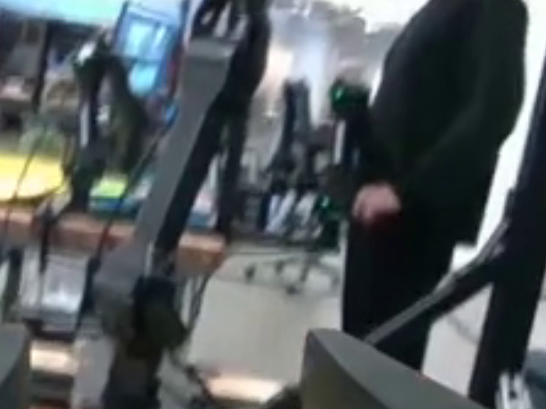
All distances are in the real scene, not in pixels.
* **distance the spot at pixel x=184, y=135 to the spot at pixel x=194, y=371:** 25.6 centimetres.
* **the spot at pixel x=179, y=118 camera depth:** 85.6 centimetres.
* **more distant of the spot at pixel x=28, y=3 / the spot at pixel x=194, y=371:** The spot at pixel x=28, y=3.
* **the spot at pixel x=539, y=111 distance from viewpoint:** 86.3 centimetres.
